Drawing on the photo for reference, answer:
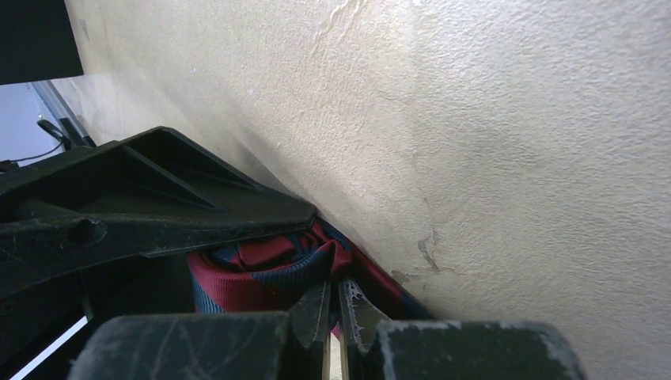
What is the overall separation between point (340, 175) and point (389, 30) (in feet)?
0.18

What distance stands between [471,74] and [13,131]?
84.7cm

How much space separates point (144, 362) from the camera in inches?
1.23

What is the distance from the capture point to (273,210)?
0.14 meters

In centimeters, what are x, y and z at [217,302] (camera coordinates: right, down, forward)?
(-4.6, 4.0, 12.7)

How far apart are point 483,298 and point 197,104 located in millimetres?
177

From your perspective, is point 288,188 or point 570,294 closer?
point 570,294

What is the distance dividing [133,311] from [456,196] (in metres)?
0.14

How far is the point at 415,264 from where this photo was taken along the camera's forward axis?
12.4cm

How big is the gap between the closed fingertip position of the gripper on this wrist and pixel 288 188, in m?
0.05

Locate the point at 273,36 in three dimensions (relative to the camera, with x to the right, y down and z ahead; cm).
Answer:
(-2.6, -6.0, 13.1)

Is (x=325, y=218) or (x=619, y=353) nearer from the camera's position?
(x=619, y=353)

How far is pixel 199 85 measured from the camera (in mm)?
187

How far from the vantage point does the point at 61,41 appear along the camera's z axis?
1.040ft

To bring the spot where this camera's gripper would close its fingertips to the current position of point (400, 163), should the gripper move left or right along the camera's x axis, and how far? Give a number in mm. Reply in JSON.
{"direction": "right", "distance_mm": 21}

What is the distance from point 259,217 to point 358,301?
5.5cm

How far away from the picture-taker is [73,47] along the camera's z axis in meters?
0.33

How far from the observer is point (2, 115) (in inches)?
23.91

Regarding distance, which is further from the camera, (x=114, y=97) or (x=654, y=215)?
(x=114, y=97)

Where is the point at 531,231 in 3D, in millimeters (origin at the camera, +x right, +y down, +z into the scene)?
(50, 10, 90)

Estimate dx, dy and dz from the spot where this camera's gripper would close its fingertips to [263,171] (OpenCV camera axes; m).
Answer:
(-0.037, -0.048, 0.027)

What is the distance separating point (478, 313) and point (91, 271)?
0.497ft

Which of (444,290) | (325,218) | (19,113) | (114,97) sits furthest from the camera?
(19,113)

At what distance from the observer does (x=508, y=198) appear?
0.299 feet

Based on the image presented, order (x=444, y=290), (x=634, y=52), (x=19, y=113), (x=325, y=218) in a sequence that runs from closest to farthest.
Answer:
(x=634, y=52) → (x=444, y=290) → (x=325, y=218) → (x=19, y=113)

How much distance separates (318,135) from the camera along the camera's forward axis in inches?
5.28

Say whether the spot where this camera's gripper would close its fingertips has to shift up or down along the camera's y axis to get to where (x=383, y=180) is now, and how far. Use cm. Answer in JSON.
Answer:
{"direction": "up", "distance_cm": 4.1}
